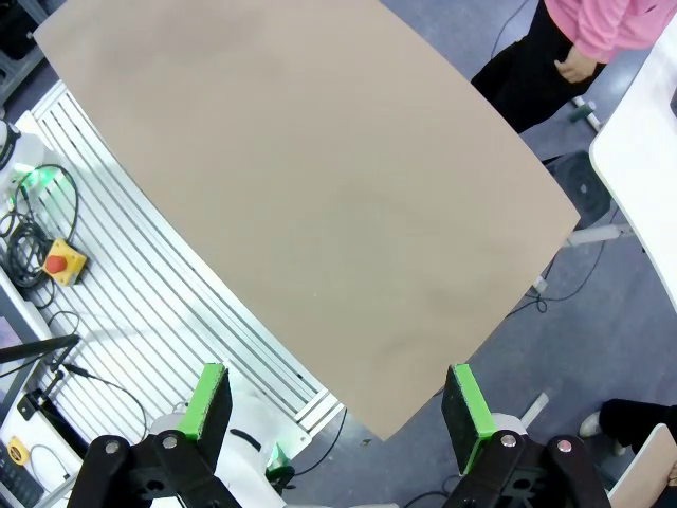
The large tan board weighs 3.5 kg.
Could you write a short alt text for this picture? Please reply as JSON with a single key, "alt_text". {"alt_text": "View from above of a bare tan board between two green-tipped gripper fingers, with a slotted metal platform on the left and people partly visible on the right."}
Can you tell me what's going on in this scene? A camera looks down past two black gripper fingers with green pads at a large, empty tan surface. To the left is a slotted metal platform with cables and a yellow box topped by a red button. Parts of people can be seen at the right, along with a white tabletop and a grey floor.
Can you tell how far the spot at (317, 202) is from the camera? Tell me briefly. It's about 631 millimetres away.
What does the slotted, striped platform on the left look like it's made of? Silvery metal, probably aluminium
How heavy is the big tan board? The big tan board weighs 3.5 kg.
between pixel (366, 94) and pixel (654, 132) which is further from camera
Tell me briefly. It's pixel (654, 132).
